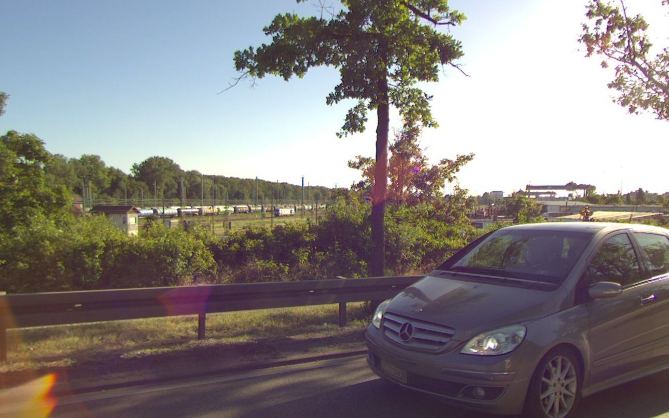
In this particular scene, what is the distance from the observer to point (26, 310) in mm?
4600

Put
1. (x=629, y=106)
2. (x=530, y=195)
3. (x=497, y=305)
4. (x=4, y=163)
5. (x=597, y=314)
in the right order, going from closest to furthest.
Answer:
(x=597, y=314)
(x=497, y=305)
(x=4, y=163)
(x=629, y=106)
(x=530, y=195)

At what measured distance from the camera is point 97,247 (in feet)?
28.6

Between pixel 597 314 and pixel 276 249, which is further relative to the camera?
pixel 276 249

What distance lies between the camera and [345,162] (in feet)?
57.8

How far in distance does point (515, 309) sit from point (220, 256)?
8.17 metres

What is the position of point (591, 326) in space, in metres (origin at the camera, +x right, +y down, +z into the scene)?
(2.14, 0.95, 4.32)

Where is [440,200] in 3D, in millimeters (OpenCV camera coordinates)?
(3261, -243, 15985)

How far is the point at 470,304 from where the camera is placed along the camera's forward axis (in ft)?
16.5

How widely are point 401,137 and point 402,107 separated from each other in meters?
8.81

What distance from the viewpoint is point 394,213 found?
46.0 feet

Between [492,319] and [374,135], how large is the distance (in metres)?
4.03

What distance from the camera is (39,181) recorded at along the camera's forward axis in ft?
43.2

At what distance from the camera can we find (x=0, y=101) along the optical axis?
1434cm

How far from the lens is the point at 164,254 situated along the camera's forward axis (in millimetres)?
9280

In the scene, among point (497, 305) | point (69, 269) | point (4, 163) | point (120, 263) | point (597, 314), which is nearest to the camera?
point (597, 314)

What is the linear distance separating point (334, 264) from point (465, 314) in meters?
6.72

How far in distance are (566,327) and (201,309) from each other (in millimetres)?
3661

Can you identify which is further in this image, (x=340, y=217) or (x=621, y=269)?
(x=340, y=217)

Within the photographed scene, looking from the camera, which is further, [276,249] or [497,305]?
[276,249]

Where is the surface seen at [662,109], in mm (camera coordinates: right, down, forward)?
(10183, -2958, 16412)

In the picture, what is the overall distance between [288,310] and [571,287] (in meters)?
4.29

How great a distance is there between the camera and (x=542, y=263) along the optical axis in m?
5.45
